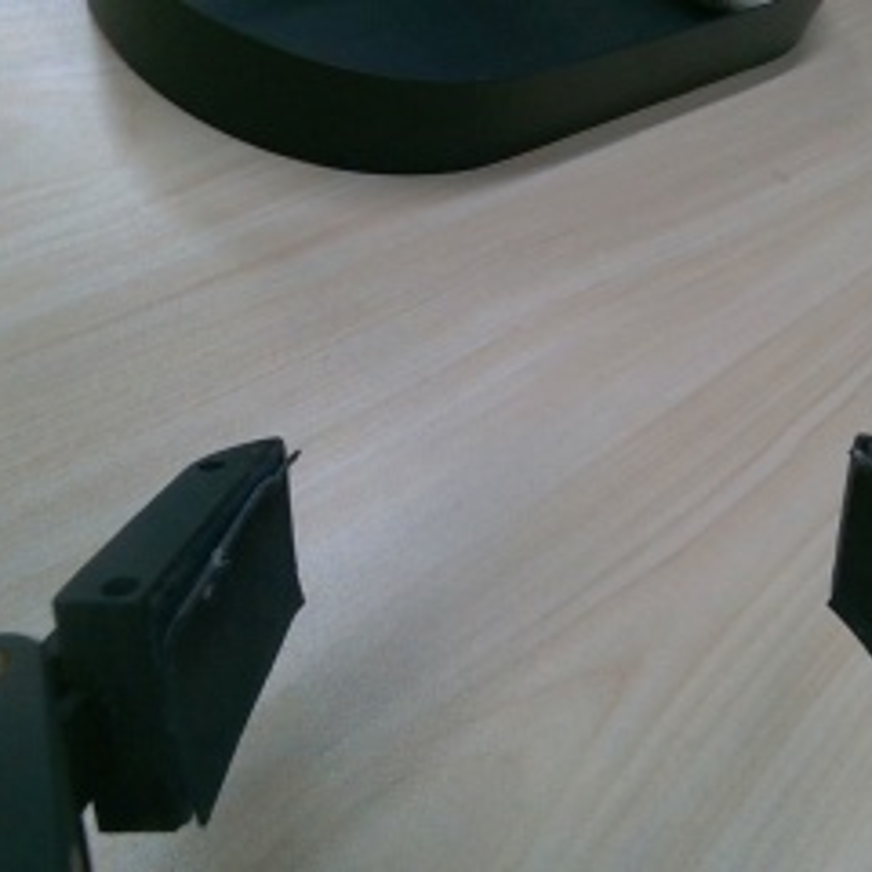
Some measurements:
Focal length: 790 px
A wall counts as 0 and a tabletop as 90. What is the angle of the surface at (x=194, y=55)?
1°

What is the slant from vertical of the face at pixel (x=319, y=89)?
1°

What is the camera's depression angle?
57°

